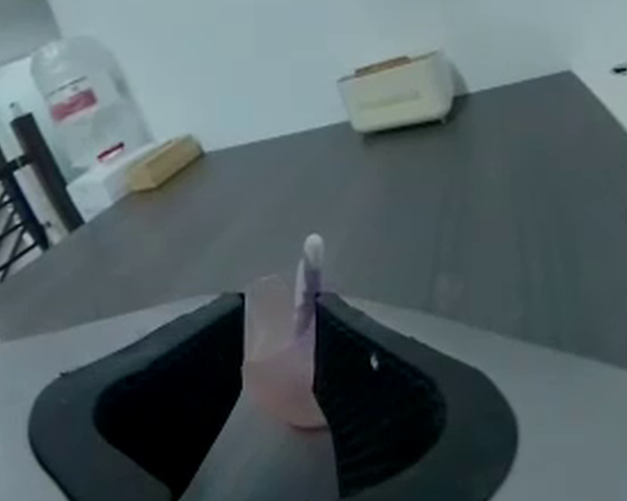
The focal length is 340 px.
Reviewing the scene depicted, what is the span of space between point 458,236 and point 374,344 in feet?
0.996

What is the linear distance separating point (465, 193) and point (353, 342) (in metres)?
0.372

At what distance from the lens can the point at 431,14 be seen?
1.821 ft

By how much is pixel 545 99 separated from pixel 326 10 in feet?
1.541

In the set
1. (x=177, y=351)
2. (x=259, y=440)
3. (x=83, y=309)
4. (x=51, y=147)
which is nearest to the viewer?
(x=177, y=351)

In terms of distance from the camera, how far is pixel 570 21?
47.3cm

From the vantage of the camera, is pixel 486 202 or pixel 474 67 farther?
pixel 474 67

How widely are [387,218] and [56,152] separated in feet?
6.964

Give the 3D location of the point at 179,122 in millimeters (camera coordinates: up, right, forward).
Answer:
(375, -410, 947)

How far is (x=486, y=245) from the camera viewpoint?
33.3 centimetres

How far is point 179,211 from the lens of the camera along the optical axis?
0.685m

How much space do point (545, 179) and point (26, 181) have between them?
2.623m

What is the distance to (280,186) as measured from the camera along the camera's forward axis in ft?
2.031

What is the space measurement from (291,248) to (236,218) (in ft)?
0.541

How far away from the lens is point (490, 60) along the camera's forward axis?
0.582m

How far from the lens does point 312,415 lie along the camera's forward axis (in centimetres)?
24.5

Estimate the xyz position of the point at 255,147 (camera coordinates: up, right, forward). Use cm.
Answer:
(26.6, -15.2, 87.1)

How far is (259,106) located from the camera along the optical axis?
82.2 centimetres

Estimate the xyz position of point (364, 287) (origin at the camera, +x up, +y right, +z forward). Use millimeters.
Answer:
(-37, 51, 357)

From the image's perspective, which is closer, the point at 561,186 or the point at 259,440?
the point at 259,440

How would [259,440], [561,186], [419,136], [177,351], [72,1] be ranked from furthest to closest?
[72,1] → [419,136] → [561,186] → [259,440] → [177,351]

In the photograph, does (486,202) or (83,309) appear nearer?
(486,202)

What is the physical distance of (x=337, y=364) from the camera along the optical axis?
104 mm
